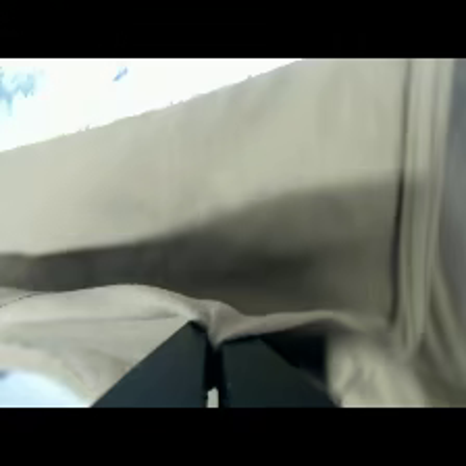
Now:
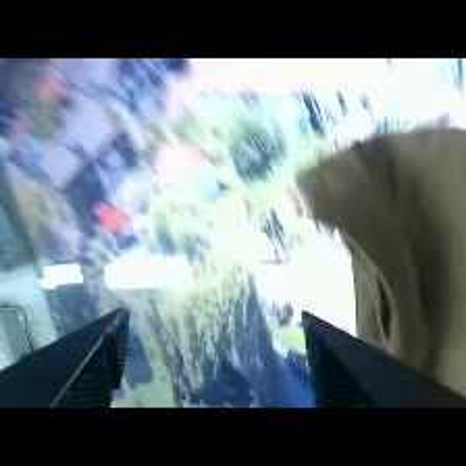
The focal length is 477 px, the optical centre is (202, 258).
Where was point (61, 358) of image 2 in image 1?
on the gripper
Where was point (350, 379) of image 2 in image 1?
on the gripper
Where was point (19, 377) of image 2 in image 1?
on the gripper
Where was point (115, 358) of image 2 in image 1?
on the gripper
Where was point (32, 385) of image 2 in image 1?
on the gripper
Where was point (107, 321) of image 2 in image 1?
on the gripper
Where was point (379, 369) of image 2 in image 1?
on the gripper
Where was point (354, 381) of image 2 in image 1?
on the gripper
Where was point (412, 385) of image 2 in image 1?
on the gripper
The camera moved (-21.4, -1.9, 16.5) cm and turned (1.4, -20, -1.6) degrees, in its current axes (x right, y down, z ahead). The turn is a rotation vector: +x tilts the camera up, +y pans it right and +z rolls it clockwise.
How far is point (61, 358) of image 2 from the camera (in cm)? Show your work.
In image 1: it moves with the camera, so can't triangulate
Depth ≈ 12.1 cm
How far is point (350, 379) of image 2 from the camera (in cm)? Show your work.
In image 1: it moves with the camera, so can't triangulate
Depth ≈ 12.2 cm
